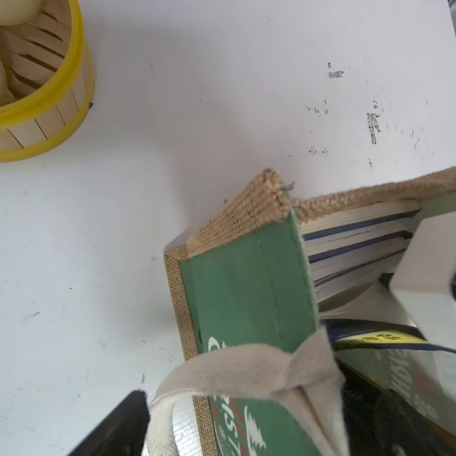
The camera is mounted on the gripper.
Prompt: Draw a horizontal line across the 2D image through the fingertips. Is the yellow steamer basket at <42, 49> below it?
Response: Nope.

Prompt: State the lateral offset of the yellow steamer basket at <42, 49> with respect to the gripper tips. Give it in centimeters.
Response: Close to 17.7 centimeters to the left.

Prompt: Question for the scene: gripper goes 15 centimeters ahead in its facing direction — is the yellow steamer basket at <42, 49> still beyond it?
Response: yep

